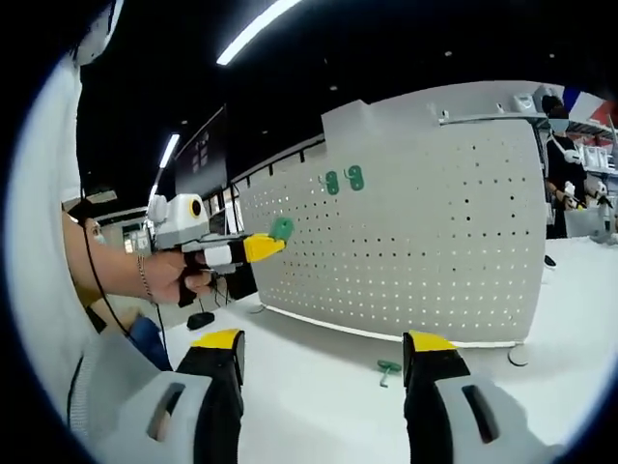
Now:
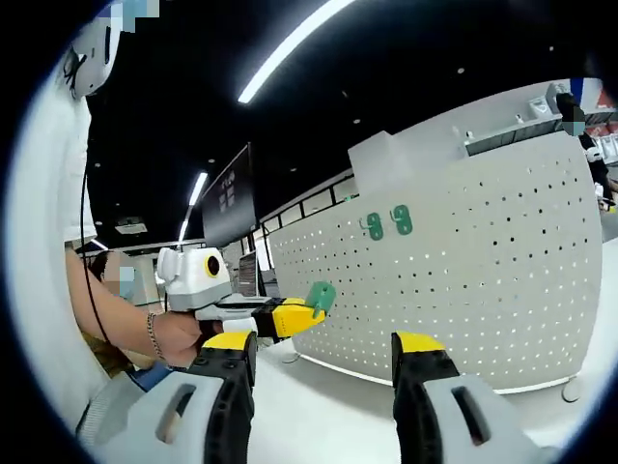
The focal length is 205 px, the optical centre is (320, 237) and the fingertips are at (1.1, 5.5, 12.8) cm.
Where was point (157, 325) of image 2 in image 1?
[147, 264]
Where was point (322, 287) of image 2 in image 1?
[283, 221]
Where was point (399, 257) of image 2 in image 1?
[351, 210]
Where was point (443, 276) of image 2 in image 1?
[390, 229]
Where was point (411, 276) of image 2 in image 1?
[362, 227]
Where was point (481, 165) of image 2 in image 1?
[438, 136]
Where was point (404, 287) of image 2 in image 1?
[355, 236]
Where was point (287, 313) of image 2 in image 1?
[255, 242]
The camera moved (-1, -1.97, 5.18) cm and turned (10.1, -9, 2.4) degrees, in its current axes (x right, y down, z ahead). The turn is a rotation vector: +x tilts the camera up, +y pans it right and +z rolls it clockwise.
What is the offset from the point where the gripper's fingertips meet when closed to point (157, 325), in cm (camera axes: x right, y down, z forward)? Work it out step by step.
Match in image 1: (147, 264)
Lens distortion: too large to triangulate
Depth ~ 17.0 cm
Right of the camera ~ -19.5 cm
Down from the camera ~ 10.5 cm
Offset = (right, down, depth) - fingertips = (-19.5, 10.5, 17.0) - (1.1, 5.5, 12.8) = (-20.6, 5.0, 4.2) cm
If I closed now, would that point be between the fingertips? no
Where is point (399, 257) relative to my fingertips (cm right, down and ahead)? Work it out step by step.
Match in image 1: (351, 210)
Lens distortion: too large to triangulate
Depth ~ 29.9 cm
Right of the camera ~ 12.2 cm
Down from the camera ~ 3.1 cm
Offset = (right, down, depth) - fingertips = (12.2, 3.1, 29.9) - (1.1, 5.5, 12.8) = (11.1, -2.4, 17.1) cm
If I closed now, would that point be between the fingertips? no
